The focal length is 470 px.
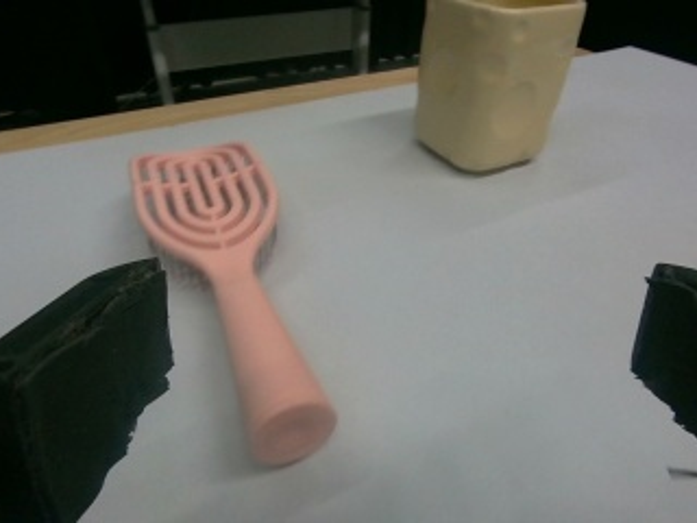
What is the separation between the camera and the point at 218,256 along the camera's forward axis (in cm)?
22.4

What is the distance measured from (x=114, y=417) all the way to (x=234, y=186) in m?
0.197

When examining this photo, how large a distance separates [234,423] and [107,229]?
0.157m

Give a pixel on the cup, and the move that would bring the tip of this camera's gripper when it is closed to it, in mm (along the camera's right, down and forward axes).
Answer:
[495, 75], offset (78, -121, 176)

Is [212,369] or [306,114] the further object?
[306,114]

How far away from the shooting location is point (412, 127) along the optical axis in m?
0.401

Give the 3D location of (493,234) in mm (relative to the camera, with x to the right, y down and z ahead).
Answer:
(88, -17, 286)

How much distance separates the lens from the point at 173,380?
7.83 inches

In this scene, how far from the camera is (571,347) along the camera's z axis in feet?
0.715

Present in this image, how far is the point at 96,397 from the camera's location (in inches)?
2.73

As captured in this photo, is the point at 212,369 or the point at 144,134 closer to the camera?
the point at 212,369

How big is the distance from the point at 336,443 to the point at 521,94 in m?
0.245

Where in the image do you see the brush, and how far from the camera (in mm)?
[223, 238], 231 mm

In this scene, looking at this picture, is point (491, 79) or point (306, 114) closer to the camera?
point (491, 79)

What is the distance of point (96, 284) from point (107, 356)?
0.013 meters

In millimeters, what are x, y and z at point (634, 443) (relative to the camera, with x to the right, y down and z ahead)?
(112, 71, 182)

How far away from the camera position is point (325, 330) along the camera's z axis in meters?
0.222

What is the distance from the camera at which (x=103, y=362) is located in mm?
71

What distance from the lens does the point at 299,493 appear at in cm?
16.4
